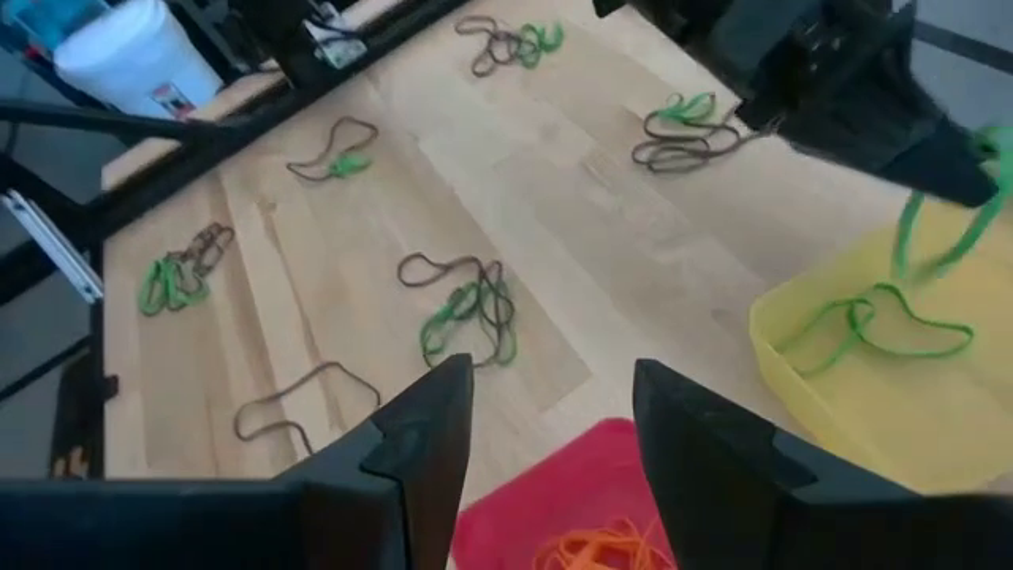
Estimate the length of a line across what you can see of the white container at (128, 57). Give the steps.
Actual size: about 41.2 cm
Edges: (98, 99), (185, 35)
Size in the image = sqrt((185 - 98)^2 + (99 - 35)^2) = 108 px
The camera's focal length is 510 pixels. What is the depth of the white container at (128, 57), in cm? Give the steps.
Depth = focal length * actual size / size in the image = 510 * 41.2 / 108 = 194.6 cm
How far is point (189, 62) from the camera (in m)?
2.081
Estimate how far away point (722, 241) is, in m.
0.399
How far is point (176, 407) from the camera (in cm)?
48.8
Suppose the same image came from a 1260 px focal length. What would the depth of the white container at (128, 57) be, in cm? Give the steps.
Depth = focal length * actual size / size in the image = 1260 * 41.2 / 108 = 480.7 cm
